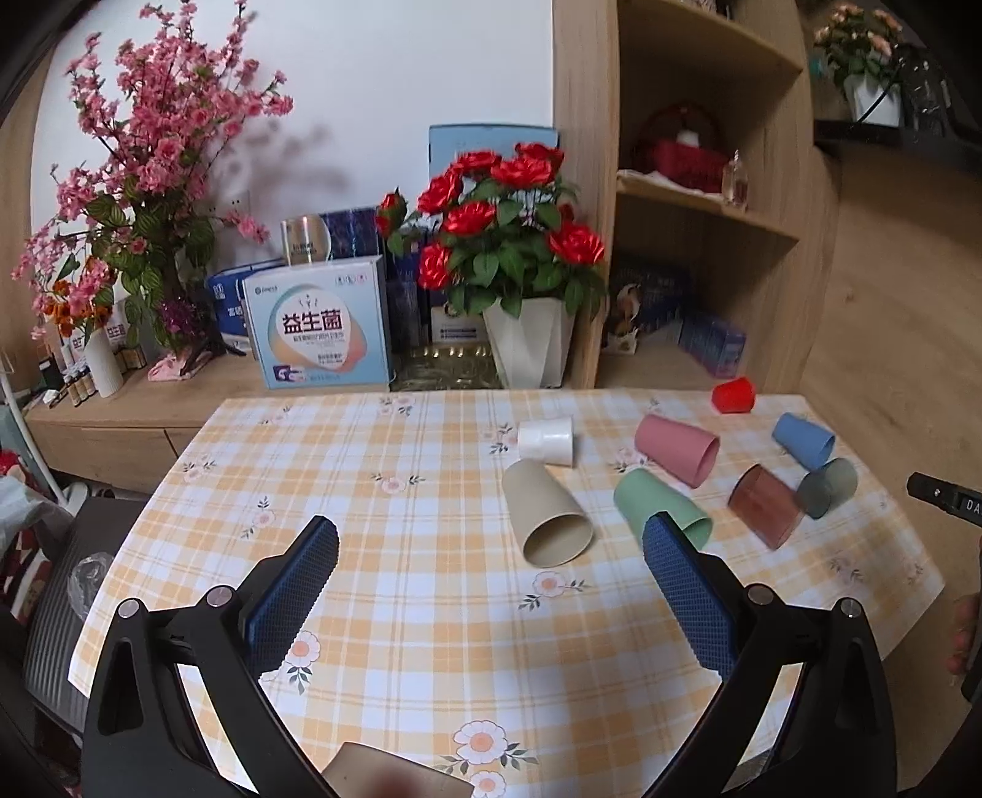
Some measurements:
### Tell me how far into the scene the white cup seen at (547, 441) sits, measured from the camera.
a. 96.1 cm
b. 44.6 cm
b

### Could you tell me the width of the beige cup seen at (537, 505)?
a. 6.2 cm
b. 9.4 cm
a

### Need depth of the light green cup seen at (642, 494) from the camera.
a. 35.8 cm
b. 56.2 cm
a

